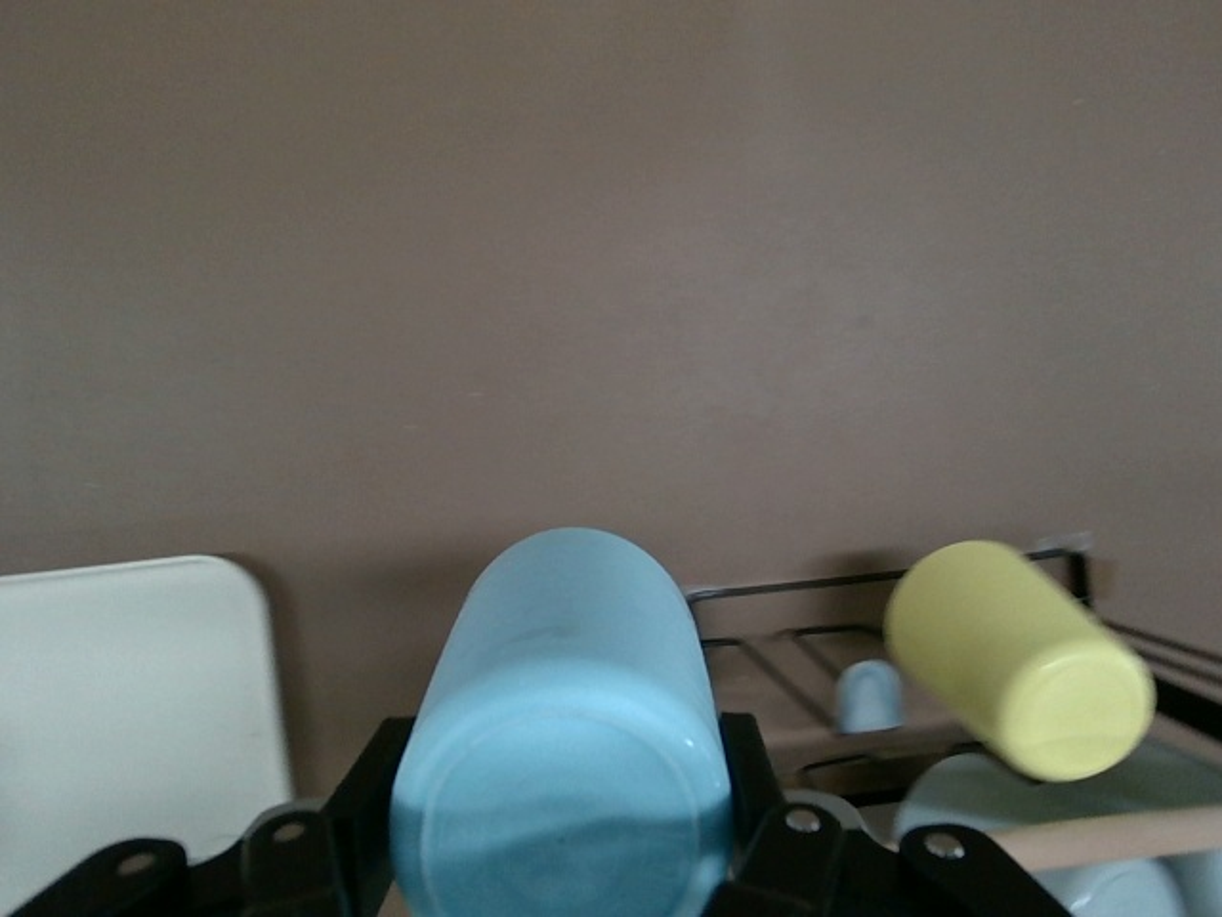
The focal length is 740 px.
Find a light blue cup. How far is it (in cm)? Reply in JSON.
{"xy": [562, 784], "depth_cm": 11.8}
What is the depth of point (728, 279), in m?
0.41
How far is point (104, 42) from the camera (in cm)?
38.7
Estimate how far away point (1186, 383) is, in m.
0.43
